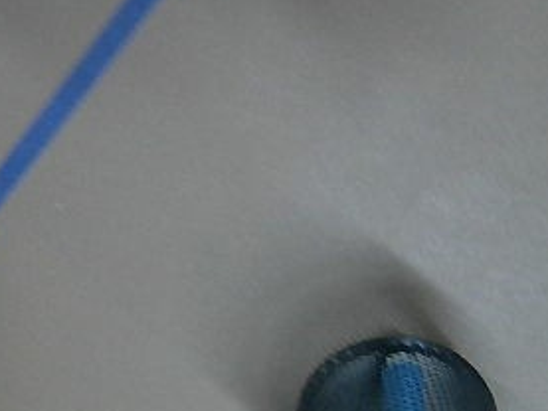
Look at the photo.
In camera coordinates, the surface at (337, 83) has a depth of 0.364m.
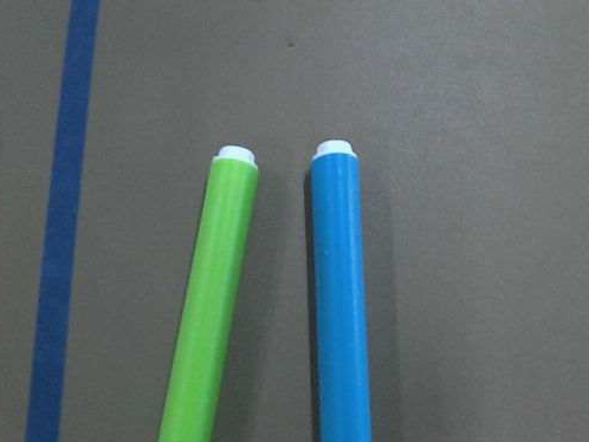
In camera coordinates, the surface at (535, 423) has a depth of 0.168m.
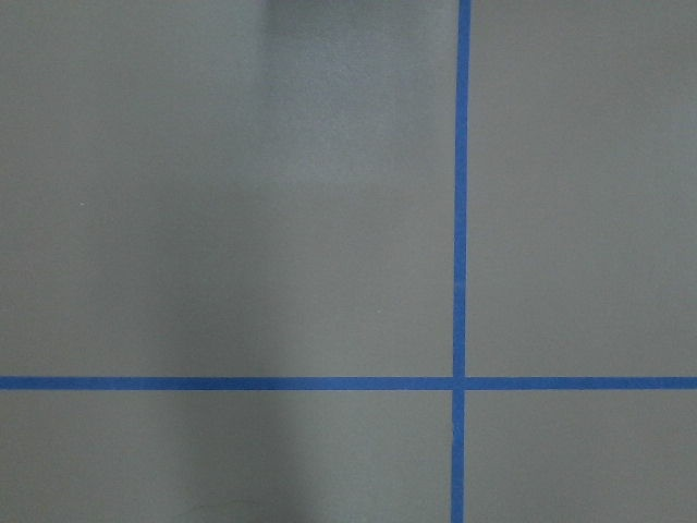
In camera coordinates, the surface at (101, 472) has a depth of 0.382m.
